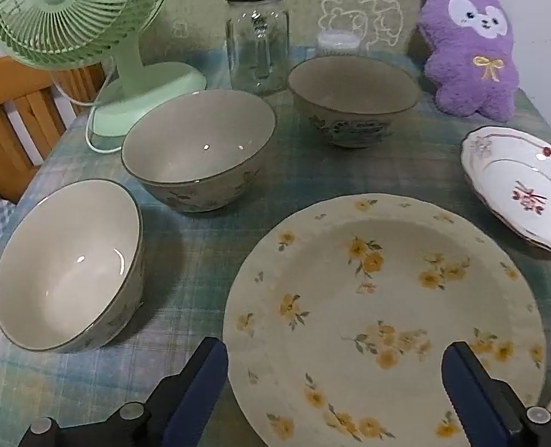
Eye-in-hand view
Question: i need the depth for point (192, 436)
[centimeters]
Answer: 7.8

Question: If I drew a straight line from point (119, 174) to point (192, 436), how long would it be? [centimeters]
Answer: 32.1

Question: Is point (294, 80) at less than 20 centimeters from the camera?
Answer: No.

